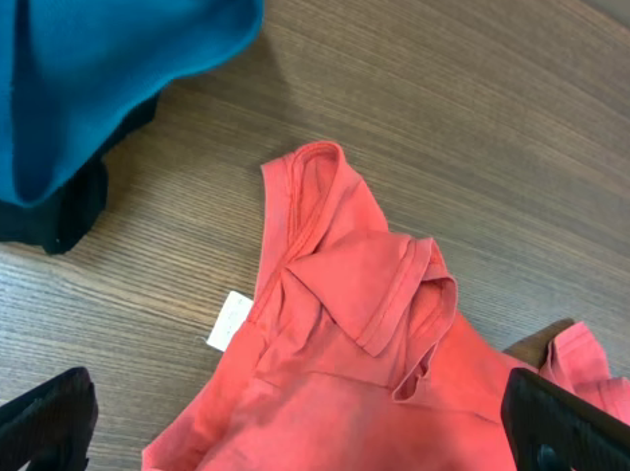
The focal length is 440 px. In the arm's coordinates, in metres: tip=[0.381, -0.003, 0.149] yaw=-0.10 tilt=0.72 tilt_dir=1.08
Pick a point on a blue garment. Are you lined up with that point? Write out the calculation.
Blue garment: pixel (14, 73)
Where the gripper would land if lowered straight down: (208, 348)
Error right in the picture ≈ -0.083 m
Error up in the picture ≈ 0.095 m
Picture right, in the arm's axes = (cos(yaw), sin(yaw)) = (cos(-0.10), sin(-0.10)) = (0.995, -0.100)
Picture up, in the arm's axes = (-sin(yaw), cos(yaw)) = (0.100, 0.995)
Move = error right × picture right + error up × picture up = -0.083 × (0.995, -0.100) + 0.095 × (0.100, 0.995) = (-0.073, 0.103) m
Goal = tip + move = (0.381, -0.003) + (-0.073, 0.103) = (0.308, 0.100) m
Distance to move = √((-0.073)² + 0.103²) = 0.126 m
Lined up (within 0.02 m)? 0.126 ≥ 0.02, so no
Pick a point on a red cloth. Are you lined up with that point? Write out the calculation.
Red cloth: pixel (353, 389)
Where the gripper would land if lowered straight down: (208, 348)
Error right in the picture ≈ 0.075 m
Error up in the picture ≈ -0.021 m
Picture right, in the arm's axes = (cos(yaw), sin(yaw)) = (cos(-0.10), sin(-0.10)) = (0.995, -0.100)
Picture up, in the arm's axes = (-sin(yaw), cos(yaw)) = (0.100, 0.995)
Move = error right × picture right + error up × picture up = 0.075 × (0.995, -0.100) + (-0.021) × (0.100, 0.995) = (0.073, -0.028) m
Goal = tip + move = (0.381, -0.003) + (0.073, -0.028) = (0.454, -0.031) m
Distance to move = √(0.073² + (-0.028)²) = 0.078 m
Lined up (within 0.02 m)? 0.078 ≥ 0.02, so no
